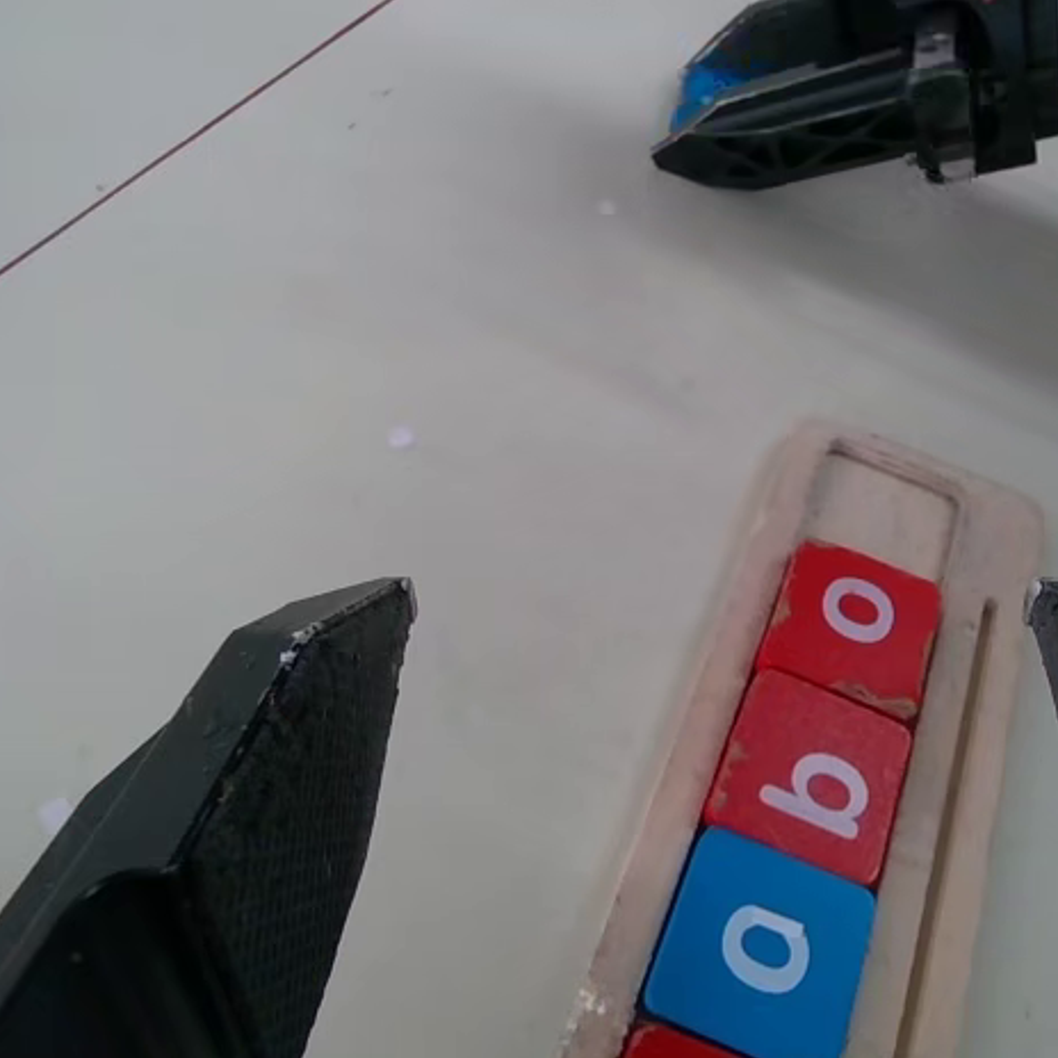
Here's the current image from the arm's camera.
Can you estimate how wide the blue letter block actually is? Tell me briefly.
Probably around 0.030 metres.
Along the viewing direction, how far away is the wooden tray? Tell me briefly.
0.200 metres or so.
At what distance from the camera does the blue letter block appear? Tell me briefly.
Roughly 0.140 metres.
